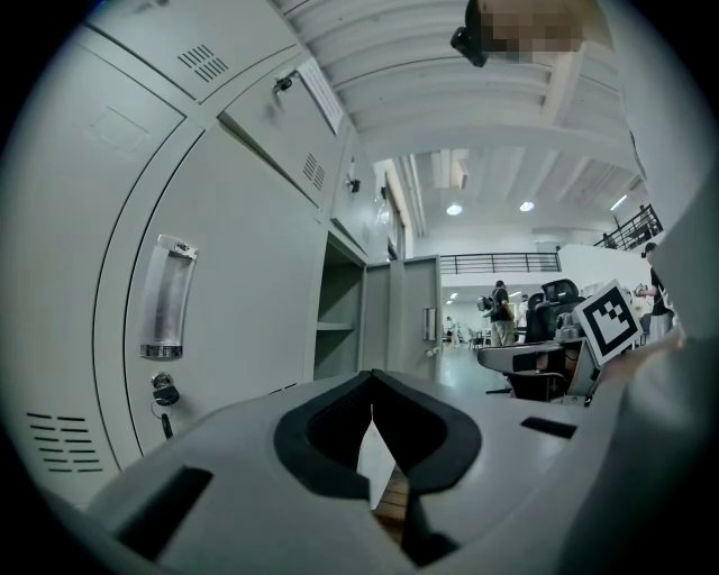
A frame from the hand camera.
1. In terms of distance to the camera, which is greater: the surface at [406, 213] or the surface at [225, 167]?
The surface at [406, 213].
2. Of the surface at [481, 229] and the surface at [362, 345], which lies nearer to the camera?
The surface at [362, 345].
3. Compare the surface at [479, 188] with the surface at [367, 152]: which one is closer to the camera?
The surface at [367, 152].
4. Please report the distance between the lens and the surface at [445, 192].
Approx. 4.59 metres.
